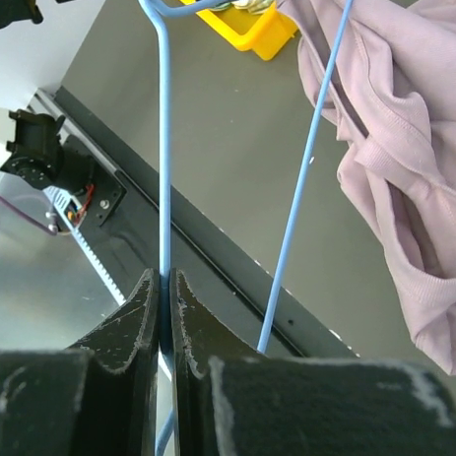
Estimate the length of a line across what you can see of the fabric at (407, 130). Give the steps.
True size ≈ 23.0 cm
Edge pixels: (407, 9), (407, 325)
Apparent size = 325 - 9 = 316 px
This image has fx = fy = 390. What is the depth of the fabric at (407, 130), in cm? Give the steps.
Distance from the camera = focal length * true size / apparent size = 390 * 23.0 / 316 = 28.4 cm
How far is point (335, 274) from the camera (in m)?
0.357
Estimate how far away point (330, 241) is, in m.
0.366
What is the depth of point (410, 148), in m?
0.276
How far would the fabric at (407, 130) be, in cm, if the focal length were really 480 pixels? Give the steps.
Distance from the camera = focal length * true size / apparent size = 480 * 23.0 / 316 = 34.9 cm
